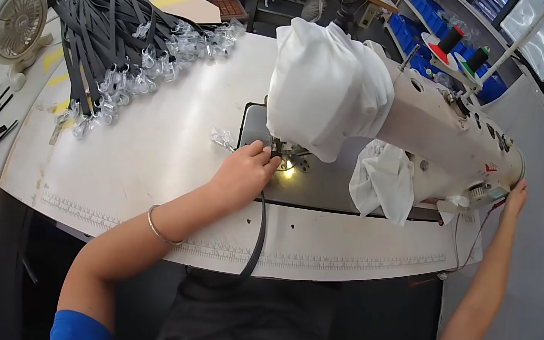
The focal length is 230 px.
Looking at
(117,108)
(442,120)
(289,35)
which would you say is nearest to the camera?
(289,35)

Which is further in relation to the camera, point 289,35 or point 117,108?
point 117,108

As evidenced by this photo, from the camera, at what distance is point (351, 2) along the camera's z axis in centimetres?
123.1

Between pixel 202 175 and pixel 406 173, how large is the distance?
35.9 cm

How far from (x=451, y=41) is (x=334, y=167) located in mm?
420

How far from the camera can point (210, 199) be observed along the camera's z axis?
28.8cm

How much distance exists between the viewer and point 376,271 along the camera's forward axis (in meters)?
0.347

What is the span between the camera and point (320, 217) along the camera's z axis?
36.3cm

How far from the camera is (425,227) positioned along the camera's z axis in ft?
1.340

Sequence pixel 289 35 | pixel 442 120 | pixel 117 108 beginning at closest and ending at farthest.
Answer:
pixel 289 35 → pixel 442 120 → pixel 117 108

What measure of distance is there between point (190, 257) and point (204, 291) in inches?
6.90

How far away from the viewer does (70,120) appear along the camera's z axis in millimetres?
295

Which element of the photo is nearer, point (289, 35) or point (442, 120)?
point (289, 35)

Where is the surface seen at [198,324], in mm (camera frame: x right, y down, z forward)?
(-144, 311, 371)

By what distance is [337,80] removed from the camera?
0.168 meters

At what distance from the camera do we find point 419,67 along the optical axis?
154.1 centimetres

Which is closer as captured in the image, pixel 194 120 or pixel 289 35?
pixel 289 35

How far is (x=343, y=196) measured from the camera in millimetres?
392

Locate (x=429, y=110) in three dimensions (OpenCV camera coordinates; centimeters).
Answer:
(17.7, -6.4, 21.0)

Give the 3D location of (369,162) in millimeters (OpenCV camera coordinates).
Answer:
(185, -12, 417)

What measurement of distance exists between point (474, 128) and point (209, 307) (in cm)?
55.5

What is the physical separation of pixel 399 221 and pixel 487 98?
4.665 feet

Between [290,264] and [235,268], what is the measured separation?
0.270 ft
